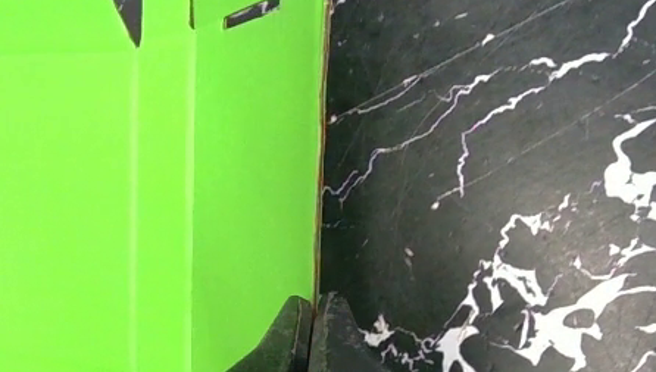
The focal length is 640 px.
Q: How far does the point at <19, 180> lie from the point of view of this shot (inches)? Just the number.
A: 9.8
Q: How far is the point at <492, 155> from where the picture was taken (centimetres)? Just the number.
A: 21.0
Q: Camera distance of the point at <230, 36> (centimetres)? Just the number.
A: 19.4
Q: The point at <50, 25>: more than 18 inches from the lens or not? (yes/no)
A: No.
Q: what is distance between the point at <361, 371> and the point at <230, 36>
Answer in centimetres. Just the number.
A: 12.8
